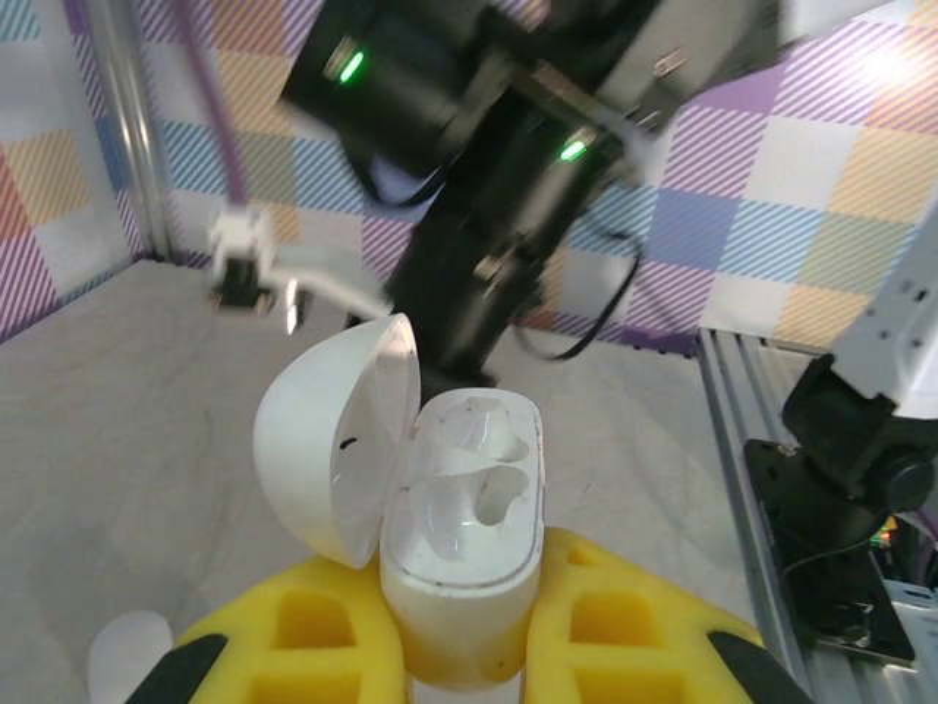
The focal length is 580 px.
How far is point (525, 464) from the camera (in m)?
0.079
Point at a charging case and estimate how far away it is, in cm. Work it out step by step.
Pixel: (362, 470)
Endpoints: (311, 350), (531, 607)
Apparent size = √((531 - 311)² + (607 - 350)²) = 338 px
Actual size ≈ 4.2 cm
Depth = focal length · actual size / apparent size = 580 · 4.2 / 338 = 7.2 cm
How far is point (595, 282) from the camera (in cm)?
71.4
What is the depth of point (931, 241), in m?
0.317
